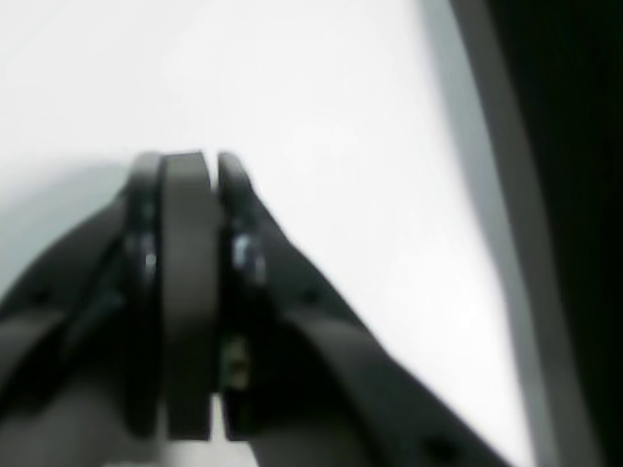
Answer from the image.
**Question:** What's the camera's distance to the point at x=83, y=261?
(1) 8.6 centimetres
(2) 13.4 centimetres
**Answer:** (1) 8.6 centimetres

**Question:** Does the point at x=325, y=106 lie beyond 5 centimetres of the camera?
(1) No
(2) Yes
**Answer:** (2) Yes

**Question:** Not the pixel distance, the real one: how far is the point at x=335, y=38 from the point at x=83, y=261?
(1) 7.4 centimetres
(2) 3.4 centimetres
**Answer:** (1) 7.4 centimetres

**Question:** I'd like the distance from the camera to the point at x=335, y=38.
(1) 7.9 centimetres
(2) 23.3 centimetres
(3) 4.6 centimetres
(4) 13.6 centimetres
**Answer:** (4) 13.6 centimetres

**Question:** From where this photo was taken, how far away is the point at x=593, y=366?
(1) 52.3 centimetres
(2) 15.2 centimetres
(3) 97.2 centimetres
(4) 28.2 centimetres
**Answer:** (2) 15.2 centimetres

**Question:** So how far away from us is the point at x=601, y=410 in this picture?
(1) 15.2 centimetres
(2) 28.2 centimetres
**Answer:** (1) 15.2 centimetres

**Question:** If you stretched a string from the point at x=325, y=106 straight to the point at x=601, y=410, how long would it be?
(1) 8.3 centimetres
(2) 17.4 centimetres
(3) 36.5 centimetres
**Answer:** (1) 8.3 centimetres

